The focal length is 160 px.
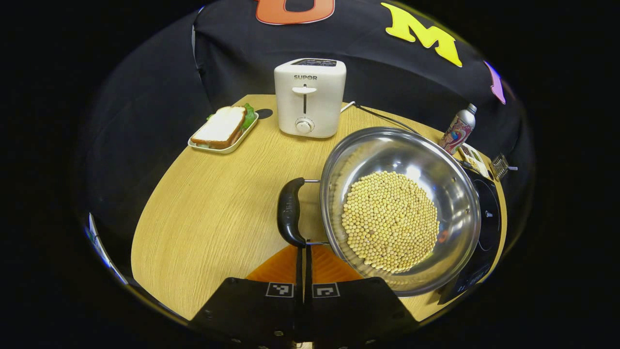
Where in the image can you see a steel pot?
[450,194]

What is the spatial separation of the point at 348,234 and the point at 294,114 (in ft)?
0.746

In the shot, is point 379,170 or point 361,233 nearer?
point 361,233

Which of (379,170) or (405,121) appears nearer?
(379,170)

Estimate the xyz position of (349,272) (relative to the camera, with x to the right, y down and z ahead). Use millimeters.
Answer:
(28, 74, 85)

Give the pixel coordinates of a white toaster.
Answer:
(310, 97)

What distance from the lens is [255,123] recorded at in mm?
308

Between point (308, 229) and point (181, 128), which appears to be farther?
point (181, 128)

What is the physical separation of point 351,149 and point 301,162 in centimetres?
9.0

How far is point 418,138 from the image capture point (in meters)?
0.207

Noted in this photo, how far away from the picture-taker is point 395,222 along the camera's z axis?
0.630ft

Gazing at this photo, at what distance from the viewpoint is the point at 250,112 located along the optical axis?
29.9 cm

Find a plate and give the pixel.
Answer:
[224,150]

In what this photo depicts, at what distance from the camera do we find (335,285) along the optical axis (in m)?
0.066

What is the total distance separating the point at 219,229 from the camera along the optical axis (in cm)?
18.0

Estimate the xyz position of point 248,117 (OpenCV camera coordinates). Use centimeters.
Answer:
(-13.1, -14.8, 29.2)

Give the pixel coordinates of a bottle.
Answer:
[458, 128]

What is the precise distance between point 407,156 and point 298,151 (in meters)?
0.195

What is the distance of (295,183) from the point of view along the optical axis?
0.474 ft

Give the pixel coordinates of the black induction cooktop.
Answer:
[487, 228]

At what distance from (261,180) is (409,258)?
0.851ft

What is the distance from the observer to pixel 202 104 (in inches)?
18.11
